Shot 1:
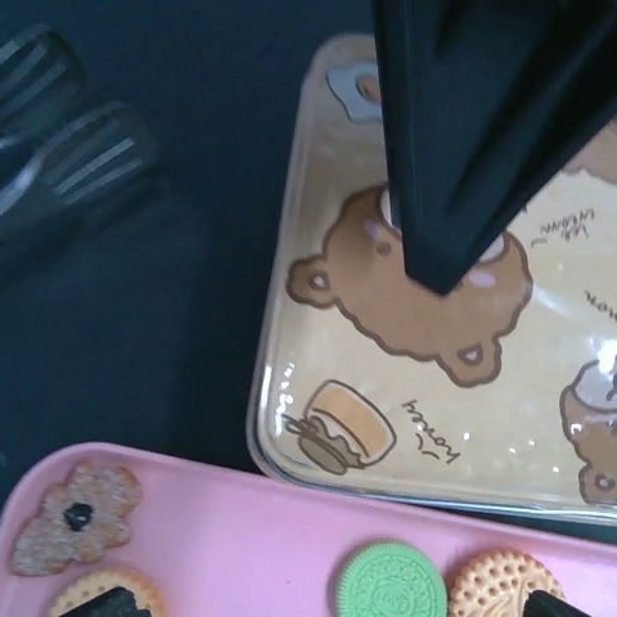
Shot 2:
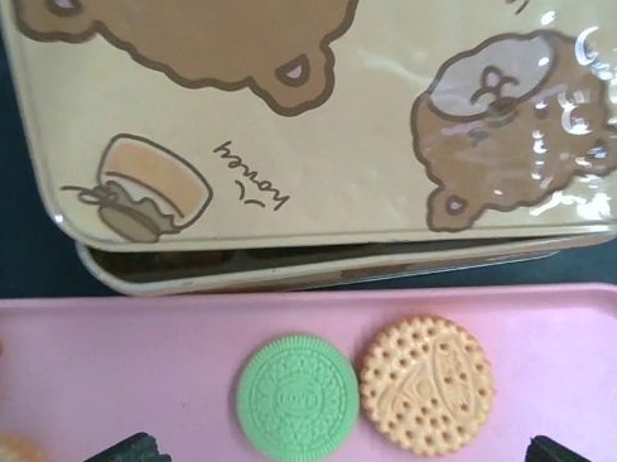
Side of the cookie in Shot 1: left.
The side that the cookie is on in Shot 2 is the right.
